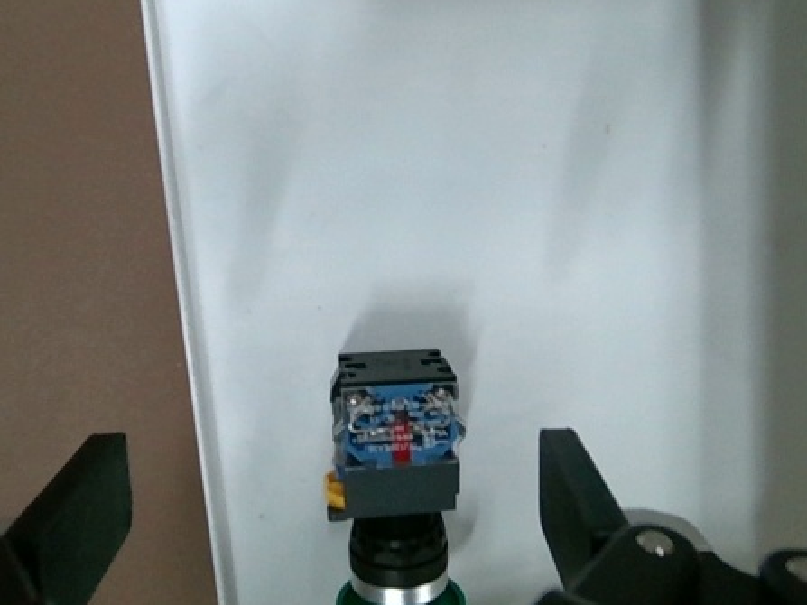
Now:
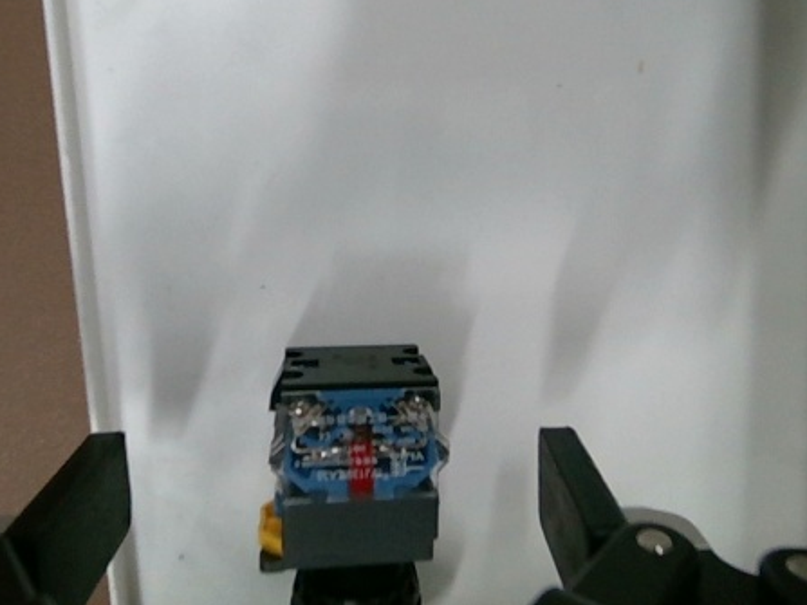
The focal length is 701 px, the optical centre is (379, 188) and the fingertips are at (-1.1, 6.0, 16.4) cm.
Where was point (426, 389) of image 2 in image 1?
[448, 383]
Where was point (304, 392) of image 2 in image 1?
[357, 388]
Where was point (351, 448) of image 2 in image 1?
[393, 428]
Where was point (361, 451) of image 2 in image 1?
[400, 430]
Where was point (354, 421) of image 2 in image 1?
[395, 408]
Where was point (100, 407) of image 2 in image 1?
[200, 402]
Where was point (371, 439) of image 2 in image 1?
[407, 421]
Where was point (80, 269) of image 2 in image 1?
[184, 301]
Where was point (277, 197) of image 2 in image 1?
[329, 240]
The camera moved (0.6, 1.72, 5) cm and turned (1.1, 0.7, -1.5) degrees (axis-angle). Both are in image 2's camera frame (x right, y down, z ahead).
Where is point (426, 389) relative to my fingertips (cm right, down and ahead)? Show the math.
In image 1: (448, 383)
Lens distortion: small
Without the rotation = (448, 383) rotated by (-1.1, -0.7, 1.5) degrees = (434, 399)
Disparity in y = 399 − 389 = 10 px
Pixels from centre = 399 − 188 = 211 px
Depth = (focal length × move down − pixels from centre × move ahead) / disparity = (701 × 1.72 − 211 × 5) / 10 = (1205.72 − 1055) / 10 = 150.72 / 10 = 15.1 cm
Right of the camera = (x − centre x) × depth / focal length = (426 − 379) × 15.1 / 701 = 1.0 cm
Down from the camera = (y − centre y) × depth / focal length = (389 − 188) × 15.1 / 701 = 4.3 cm
From the fingertips = (right, down, depth) − fingertips = (1.0, 4.3, 15.1) − (-1.1, 6.0, 16.4) = (2.1, -1.7, -1.3) cm
Between the fingers? maybe
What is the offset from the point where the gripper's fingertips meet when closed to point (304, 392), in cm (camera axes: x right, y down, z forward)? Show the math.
In image 1: (357, 388)
Lens distortion: small
Without the rotation = (357, 388) rotated by (-1.1, -0.7, 1.5) degrees = (343, 402)
Disparity in x = 343 − 304 = 39 px
Pixels from centre = 343 − 379 = -36 px
Depth = (focal length × move right − pixels from centre × move ahead) / disparity = (701 × 0.6 − (-36) × 5) / 39 = (420.6 − (-180)) / 39 = 600.6 / 39 = 15.4 cm
Right of the camera = (x − centre x) × depth / focal length = (304 − 379) × 15.4 / 701 = -1.6 cm
Down from the camera = (y − centre y) × depth / focal length = (392 − 188) × 15.4 / 701 = 4.5 cm
From the fingertips = (right, down, depth) − fingertips = (-1.6, 4.5, 15.4) − (-1.1, 6.0, 16.4) = (-0.5, -1.5, -1.0) cm
Between the fingers? maybe
